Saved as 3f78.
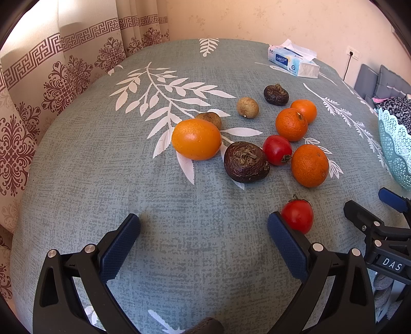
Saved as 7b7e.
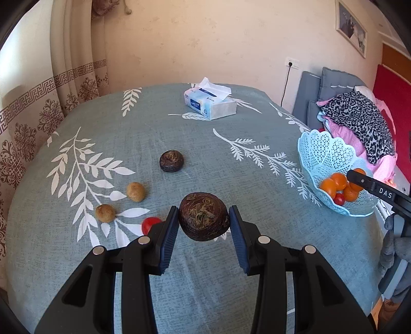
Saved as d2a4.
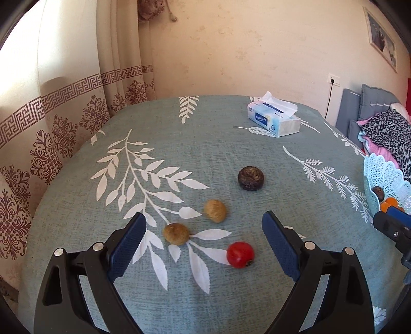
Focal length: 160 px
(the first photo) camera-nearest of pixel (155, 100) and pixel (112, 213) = Pixel (112, 213)
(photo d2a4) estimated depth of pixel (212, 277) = 13 cm
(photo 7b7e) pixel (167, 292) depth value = 13 cm
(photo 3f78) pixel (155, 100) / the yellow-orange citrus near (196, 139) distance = 13 cm
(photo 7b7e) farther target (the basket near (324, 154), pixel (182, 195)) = The basket near (324, 154)
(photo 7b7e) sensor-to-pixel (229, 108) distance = 39 cm
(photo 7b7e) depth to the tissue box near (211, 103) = 35 cm
